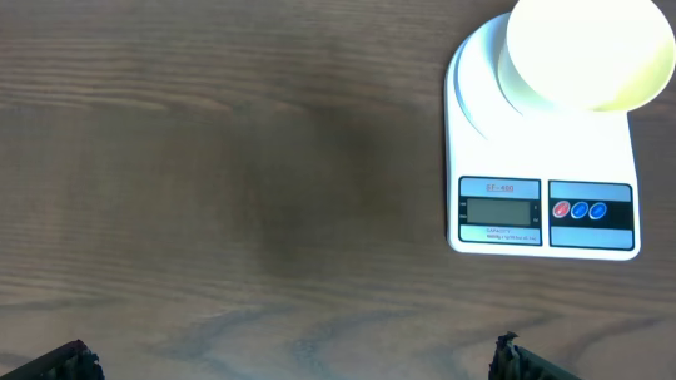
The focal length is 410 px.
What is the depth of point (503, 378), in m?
0.09
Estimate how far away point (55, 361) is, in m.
0.08
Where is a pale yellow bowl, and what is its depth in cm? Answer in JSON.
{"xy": [588, 54], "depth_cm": 33.0}
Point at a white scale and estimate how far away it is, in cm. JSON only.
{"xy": [541, 179], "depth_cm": 33.3}
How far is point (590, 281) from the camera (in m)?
0.33
